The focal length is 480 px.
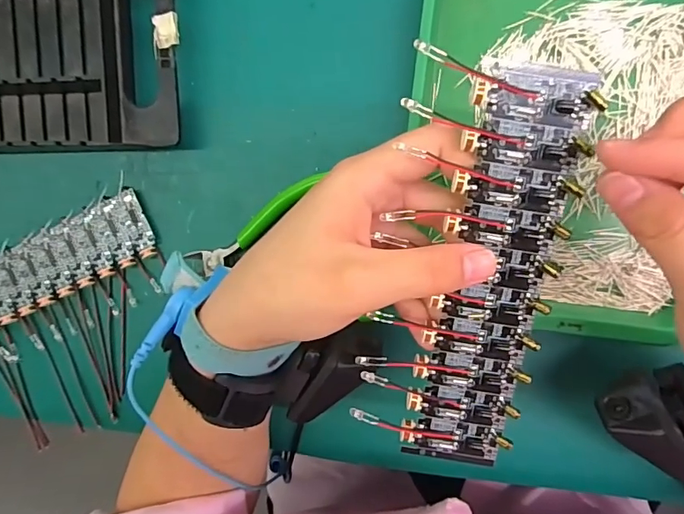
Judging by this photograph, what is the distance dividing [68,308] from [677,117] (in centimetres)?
34.4

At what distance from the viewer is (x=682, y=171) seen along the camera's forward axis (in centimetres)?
14.6

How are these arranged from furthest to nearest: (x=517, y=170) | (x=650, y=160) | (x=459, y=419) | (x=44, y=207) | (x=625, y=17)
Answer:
(x=44, y=207)
(x=625, y=17)
(x=459, y=419)
(x=517, y=170)
(x=650, y=160)

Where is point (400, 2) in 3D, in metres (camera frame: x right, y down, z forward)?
(0.032, -0.139, 0.262)

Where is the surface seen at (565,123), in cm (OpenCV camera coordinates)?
(8.0, -4.8, 17.2)

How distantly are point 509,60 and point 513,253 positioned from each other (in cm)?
13.3

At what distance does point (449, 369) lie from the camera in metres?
0.201

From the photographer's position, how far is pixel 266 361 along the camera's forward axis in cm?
21.4

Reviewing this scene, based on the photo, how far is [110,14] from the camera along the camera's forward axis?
0.882 ft

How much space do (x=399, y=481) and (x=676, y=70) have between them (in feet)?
1.085

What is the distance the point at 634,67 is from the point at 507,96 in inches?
5.44

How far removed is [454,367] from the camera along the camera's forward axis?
0.660 feet

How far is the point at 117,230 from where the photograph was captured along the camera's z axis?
30.2 centimetres

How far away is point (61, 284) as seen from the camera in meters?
0.313

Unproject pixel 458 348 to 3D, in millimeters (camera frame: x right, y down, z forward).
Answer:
(48, 38, 199)

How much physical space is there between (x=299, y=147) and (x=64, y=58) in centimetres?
15.9

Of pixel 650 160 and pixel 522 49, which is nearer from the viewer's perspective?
pixel 650 160

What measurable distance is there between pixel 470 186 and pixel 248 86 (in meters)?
0.163

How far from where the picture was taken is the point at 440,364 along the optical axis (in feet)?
0.660

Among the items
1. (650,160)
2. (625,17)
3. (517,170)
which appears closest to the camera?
(650,160)

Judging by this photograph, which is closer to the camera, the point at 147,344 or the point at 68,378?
the point at 147,344

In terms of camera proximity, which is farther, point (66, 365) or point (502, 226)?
point (66, 365)

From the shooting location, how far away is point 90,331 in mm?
320
